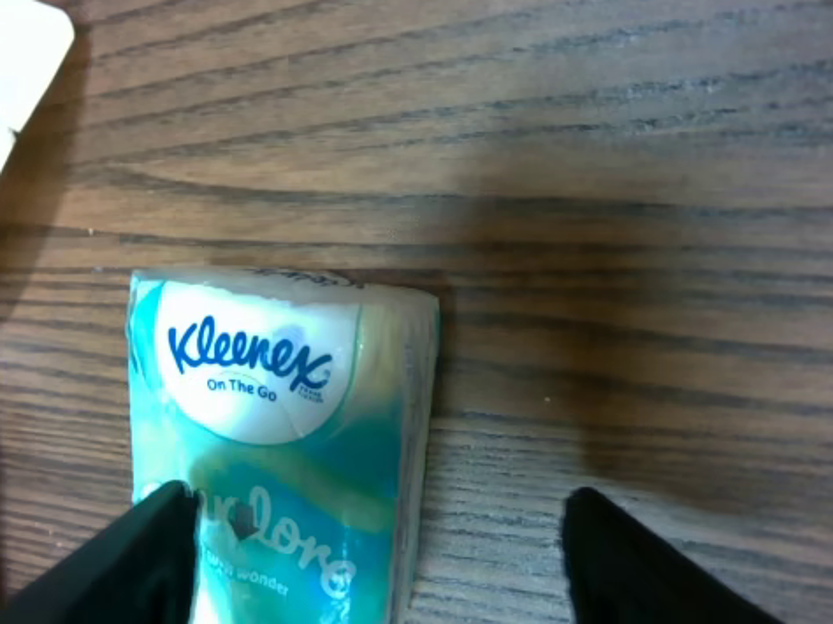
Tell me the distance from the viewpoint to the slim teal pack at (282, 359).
8.8 centimeters
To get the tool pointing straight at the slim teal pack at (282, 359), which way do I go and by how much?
Left 1.7 centimeters, up 2.7 centimeters
